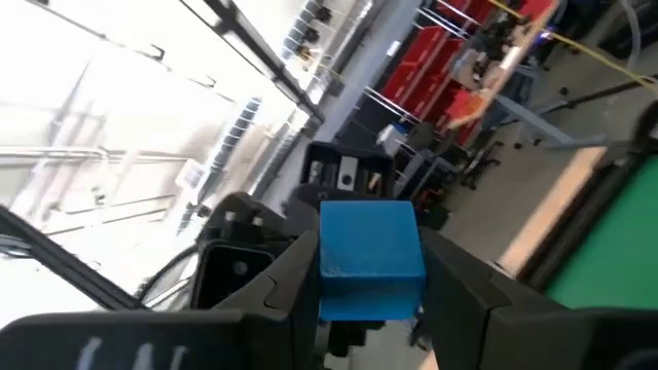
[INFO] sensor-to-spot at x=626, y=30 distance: 2.30 meters
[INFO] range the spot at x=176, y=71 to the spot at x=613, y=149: 3.05 meters
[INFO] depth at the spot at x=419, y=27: 4.10 meters
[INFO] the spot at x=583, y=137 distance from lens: 2.31 meters
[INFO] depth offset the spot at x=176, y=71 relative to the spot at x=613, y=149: 2.27 meters
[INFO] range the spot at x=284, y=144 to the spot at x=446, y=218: 2.24 meters
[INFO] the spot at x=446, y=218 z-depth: 3.85 meters
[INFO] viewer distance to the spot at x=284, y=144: 4.38 meters
